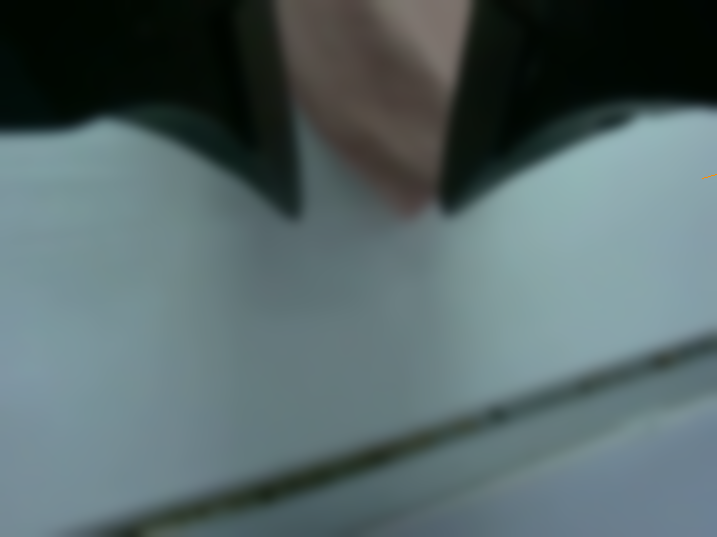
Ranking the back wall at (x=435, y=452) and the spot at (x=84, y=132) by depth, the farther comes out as the back wall at (x=435, y=452).
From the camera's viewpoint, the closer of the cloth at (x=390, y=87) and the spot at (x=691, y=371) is the cloth at (x=390, y=87).
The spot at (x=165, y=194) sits 14.1cm from the camera.
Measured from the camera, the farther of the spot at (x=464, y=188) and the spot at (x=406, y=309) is the spot at (x=406, y=309).
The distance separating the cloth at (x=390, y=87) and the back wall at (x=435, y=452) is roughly 14.1cm.
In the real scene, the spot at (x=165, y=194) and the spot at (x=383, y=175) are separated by 7.7cm, point to point.
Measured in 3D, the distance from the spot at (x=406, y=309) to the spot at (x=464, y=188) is 6.4cm.
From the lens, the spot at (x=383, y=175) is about 16.8cm away.
